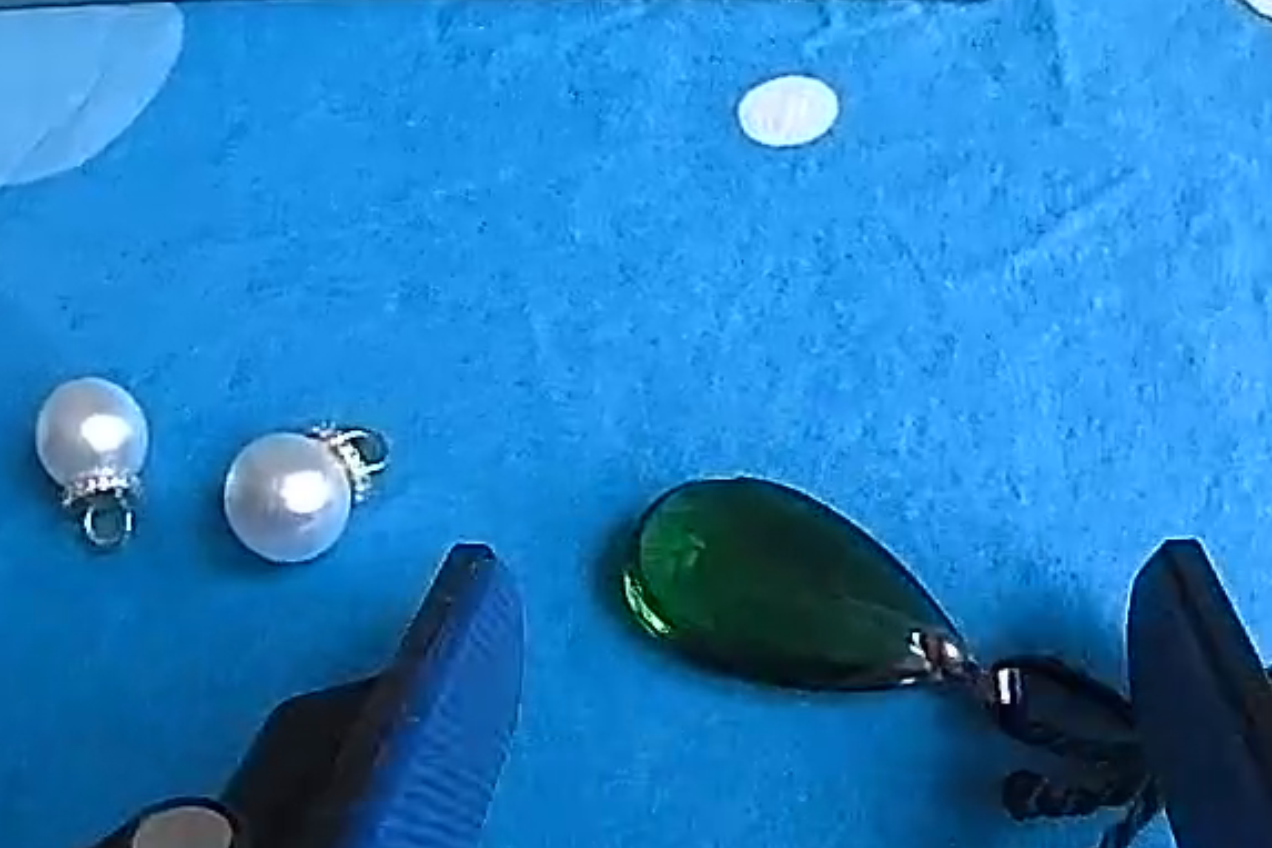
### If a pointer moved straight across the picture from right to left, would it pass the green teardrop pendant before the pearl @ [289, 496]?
Yes.

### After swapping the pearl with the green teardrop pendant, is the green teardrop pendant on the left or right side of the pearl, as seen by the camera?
Left.

